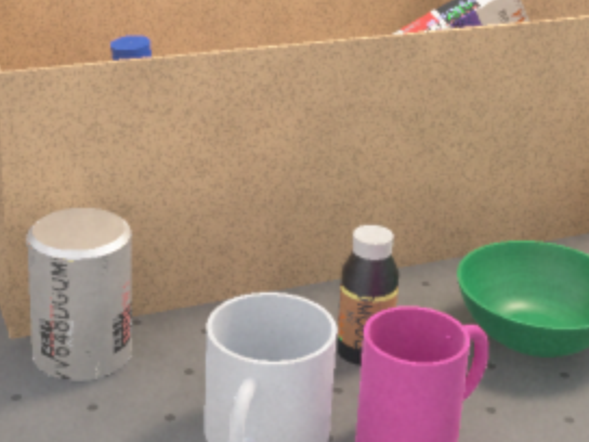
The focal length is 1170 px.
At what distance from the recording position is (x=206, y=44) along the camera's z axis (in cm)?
131.4

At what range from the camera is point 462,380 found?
78.4 centimetres

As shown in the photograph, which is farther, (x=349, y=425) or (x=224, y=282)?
(x=224, y=282)

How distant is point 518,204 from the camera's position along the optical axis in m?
1.07

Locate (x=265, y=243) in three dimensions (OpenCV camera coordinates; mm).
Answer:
(-24, 18, 979)

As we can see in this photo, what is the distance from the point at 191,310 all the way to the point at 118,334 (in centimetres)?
10.8

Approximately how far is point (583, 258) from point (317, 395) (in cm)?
31.0

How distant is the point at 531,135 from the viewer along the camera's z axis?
1042mm

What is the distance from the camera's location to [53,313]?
850mm

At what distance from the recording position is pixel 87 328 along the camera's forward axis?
854 millimetres

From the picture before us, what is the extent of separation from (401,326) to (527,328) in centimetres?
11.7

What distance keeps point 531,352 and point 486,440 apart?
101mm

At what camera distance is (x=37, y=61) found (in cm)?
124.5

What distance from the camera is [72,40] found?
1249mm

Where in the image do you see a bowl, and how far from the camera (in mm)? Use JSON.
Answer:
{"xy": [542, 295], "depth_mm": 994}

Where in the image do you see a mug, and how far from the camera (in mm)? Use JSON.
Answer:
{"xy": [269, 391], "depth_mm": 771}

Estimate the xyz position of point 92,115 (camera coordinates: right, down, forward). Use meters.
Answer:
(-0.150, -0.078, 0.866)
